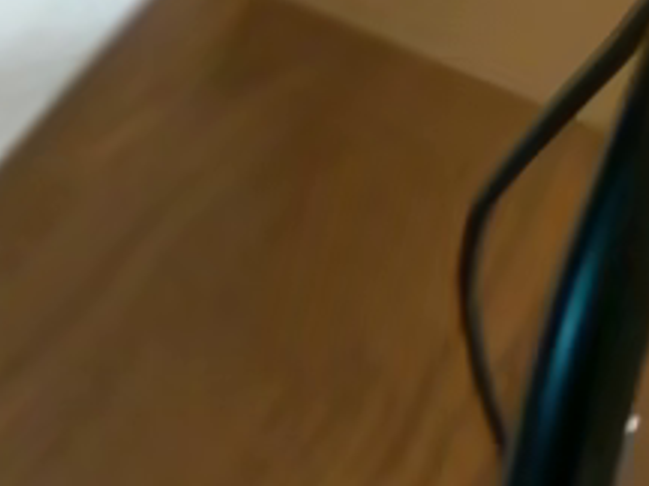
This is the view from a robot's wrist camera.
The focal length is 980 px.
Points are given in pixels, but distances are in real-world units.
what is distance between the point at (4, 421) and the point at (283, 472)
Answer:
16.0 centimetres
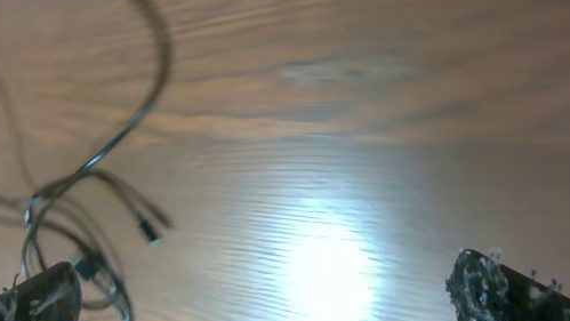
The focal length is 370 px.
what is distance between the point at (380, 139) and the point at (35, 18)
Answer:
32.2 centimetres
